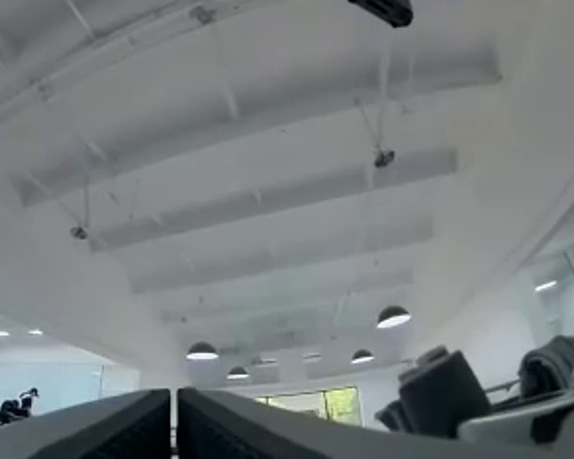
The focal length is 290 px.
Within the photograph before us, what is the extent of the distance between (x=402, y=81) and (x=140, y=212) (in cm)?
340.8

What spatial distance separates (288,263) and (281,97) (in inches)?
120.32

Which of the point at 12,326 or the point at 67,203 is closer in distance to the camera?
the point at 67,203

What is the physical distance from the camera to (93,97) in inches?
82.68

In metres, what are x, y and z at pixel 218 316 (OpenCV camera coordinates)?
(-1.385, 1.883, 6.097)

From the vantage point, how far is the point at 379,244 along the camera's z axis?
17.323ft

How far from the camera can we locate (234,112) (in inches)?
105.76

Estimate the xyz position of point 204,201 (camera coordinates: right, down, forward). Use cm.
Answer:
(-103.2, -37.4, 370.5)

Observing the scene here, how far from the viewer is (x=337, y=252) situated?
5237mm

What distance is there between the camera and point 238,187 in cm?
364.6

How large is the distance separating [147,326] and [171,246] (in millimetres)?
2157

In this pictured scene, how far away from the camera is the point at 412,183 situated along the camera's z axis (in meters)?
4.16

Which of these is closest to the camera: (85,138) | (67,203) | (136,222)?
(85,138)

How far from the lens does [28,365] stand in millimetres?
4350

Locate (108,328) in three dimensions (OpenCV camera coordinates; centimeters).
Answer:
(-282.6, 169.1, 408.2)

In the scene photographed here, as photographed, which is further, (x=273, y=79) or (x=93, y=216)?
(x=93, y=216)

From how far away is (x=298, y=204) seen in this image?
13.345ft

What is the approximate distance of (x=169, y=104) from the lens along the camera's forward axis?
8.016ft

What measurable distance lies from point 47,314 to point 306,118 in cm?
390.2

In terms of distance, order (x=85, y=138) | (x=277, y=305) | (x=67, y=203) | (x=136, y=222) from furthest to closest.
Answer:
(x=277, y=305), (x=136, y=222), (x=67, y=203), (x=85, y=138)

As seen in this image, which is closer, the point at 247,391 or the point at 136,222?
the point at 136,222

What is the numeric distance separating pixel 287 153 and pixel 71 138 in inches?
91.78

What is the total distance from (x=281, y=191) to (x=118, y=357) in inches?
156.93
